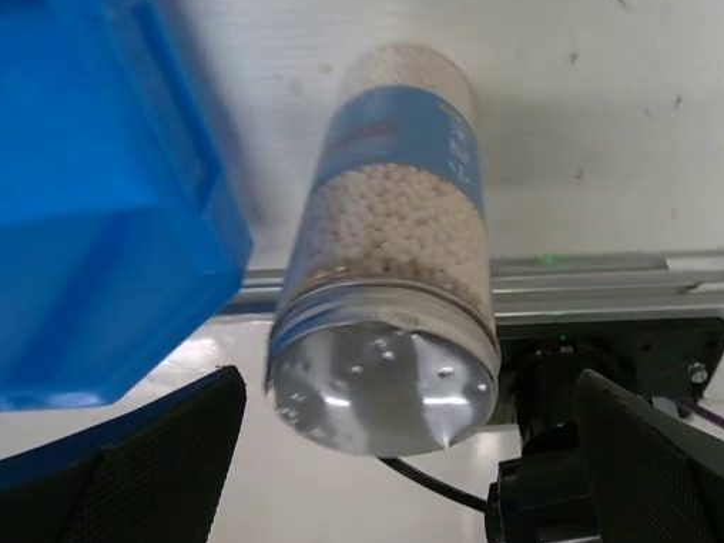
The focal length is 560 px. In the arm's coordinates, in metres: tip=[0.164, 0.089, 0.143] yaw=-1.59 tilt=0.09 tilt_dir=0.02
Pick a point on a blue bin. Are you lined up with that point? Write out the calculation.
Blue bin: at (113, 242)
Where the gripper would land: (408, 381)
Offset right in the picture ≈ -0.141 m
Offset up in the picture ≈ -0.041 m (measured in the arm's xy plane; from this camera angle, the point appears above the landing spot)
Picture right, in the arm's axes = (cos(yaw), sin(yaw)) = (cos(-1.59), sin(-1.59)) = (-0.019, -1.000)
Picture up, in the arm's axes = (-sin(yaw), cos(yaw)) = (1.000, -0.019)
Move = offset right · picture right + offset up · picture up = -0.141 · (-0.019, -1.000) + (-0.041) · (1.000, -0.019) = (-0.038, 0.142) m
Target = tip + move = (0.164, 0.089) + (-0.038, 0.142) = (0.126, 0.231) m
Length of the move = √((-0.038)² + 0.142²) = 0.147 m
Lined up (within 0.02 m)? 0.147 ≥ 0.02, so no
